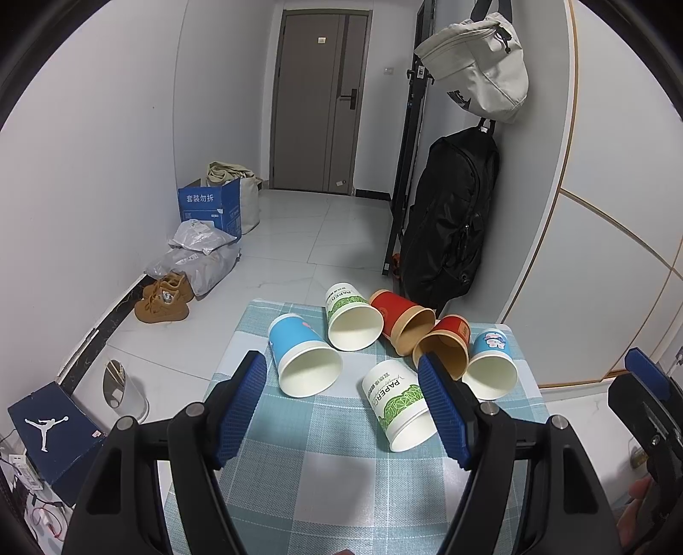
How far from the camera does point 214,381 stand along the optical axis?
0.27 m

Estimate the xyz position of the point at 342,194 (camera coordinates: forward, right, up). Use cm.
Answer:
(257.0, 1.4, 98.5)

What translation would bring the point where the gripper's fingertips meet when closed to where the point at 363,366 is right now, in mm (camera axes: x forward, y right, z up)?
(192, 29, -60)

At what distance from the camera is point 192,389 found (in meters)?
0.68

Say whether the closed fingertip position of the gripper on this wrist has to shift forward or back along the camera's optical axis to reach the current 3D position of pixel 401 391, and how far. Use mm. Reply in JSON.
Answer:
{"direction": "forward", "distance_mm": 96}

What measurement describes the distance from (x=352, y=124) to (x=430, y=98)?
1.35 meters

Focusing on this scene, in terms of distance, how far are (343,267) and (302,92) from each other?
191.1 cm

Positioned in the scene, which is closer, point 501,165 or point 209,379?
point 501,165

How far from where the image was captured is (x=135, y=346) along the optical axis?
75.3cm

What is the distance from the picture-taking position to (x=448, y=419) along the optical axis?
0.08 m

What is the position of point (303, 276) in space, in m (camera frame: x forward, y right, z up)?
(1.262, -0.179, 0.073)

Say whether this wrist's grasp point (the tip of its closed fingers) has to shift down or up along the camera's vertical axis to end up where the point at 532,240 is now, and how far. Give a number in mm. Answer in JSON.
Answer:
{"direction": "up", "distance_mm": 127}

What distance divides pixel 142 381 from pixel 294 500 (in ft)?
2.57

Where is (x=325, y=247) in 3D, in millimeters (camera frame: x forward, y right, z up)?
(1535, -93, 255)

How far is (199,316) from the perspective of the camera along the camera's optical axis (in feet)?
3.09

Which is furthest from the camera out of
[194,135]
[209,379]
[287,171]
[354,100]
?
[287,171]

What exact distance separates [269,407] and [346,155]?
2536mm

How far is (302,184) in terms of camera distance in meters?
2.53

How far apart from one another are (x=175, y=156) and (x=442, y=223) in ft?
4.34

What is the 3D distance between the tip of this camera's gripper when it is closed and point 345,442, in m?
0.16

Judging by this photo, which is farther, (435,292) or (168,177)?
(168,177)

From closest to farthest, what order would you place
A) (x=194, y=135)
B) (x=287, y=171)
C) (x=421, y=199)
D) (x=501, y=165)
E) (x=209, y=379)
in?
1. (x=501, y=165)
2. (x=421, y=199)
3. (x=209, y=379)
4. (x=194, y=135)
5. (x=287, y=171)

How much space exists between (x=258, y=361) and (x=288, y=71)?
279.4cm

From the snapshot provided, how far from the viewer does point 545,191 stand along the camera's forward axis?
1.090 ft

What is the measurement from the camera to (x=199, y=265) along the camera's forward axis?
40.21 inches

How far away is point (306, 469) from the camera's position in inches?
8.09

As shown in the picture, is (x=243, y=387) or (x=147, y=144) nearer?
(x=243, y=387)
